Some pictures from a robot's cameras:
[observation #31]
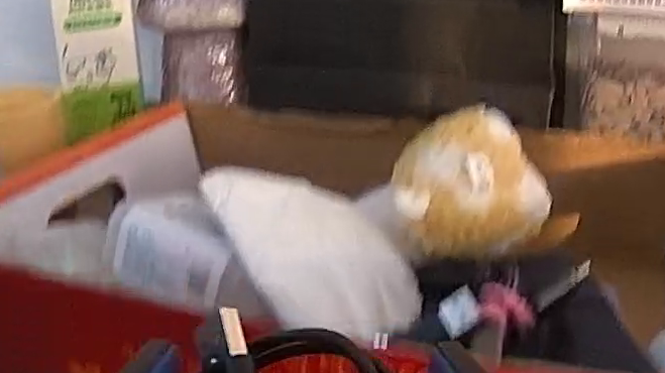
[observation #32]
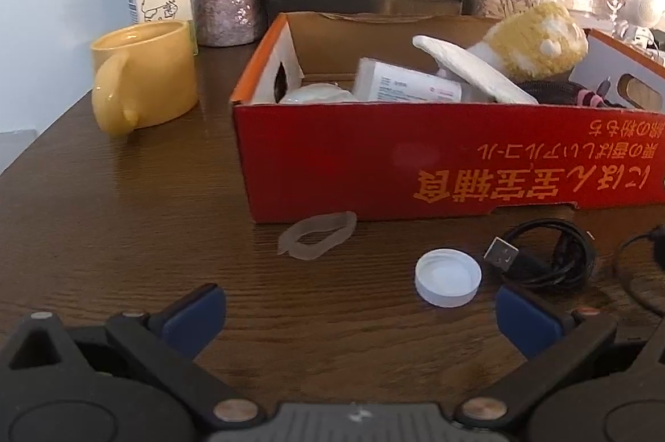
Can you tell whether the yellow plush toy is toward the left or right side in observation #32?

right

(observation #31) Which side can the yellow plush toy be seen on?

right

